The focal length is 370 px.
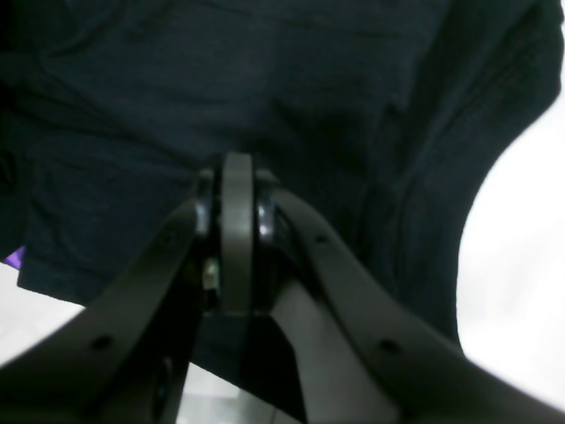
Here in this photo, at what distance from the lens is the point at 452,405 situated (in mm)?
49

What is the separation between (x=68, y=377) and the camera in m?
0.046

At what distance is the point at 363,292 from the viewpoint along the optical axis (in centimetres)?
7.0

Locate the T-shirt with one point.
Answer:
(243, 61)

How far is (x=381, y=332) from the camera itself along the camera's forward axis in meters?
0.061

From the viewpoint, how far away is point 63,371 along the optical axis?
47 millimetres

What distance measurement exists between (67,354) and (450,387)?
0.054m

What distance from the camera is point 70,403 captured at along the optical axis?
0.043m

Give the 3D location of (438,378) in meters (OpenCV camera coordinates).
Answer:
(0.022, 0.023, 0.054)

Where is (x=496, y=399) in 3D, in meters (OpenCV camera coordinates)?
(0.028, 0.025, 0.051)

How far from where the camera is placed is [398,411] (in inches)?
1.90

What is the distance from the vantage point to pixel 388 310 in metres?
0.066
